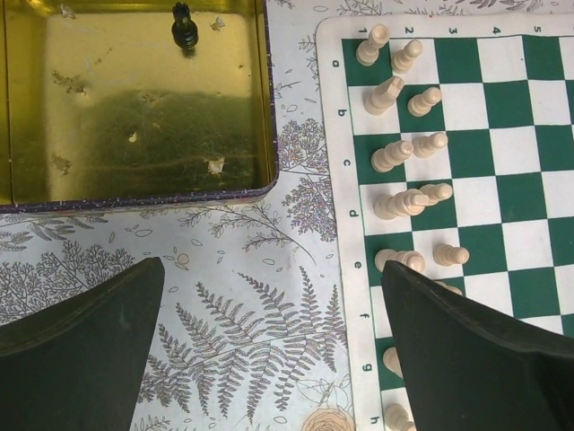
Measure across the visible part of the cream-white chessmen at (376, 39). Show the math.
Real size ≈ 3.1 cm
Opposite edges: (360, 63), (385, 26)
Size in the image = sqrt((385 - 360)^2 + (63 - 26)^2) = 45 px
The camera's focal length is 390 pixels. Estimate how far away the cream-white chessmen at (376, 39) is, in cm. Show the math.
Depth = focal length * real size / size in the image = 390 * 3.1 / 45 = 26.9 cm
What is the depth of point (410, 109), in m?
0.288
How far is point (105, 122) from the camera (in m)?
0.260
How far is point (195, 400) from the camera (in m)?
0.258
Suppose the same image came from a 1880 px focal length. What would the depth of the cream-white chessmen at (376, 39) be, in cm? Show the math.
Depth = focal length * real size / size in the image = 1880 * 3.1 / 45 = 129.5 cm
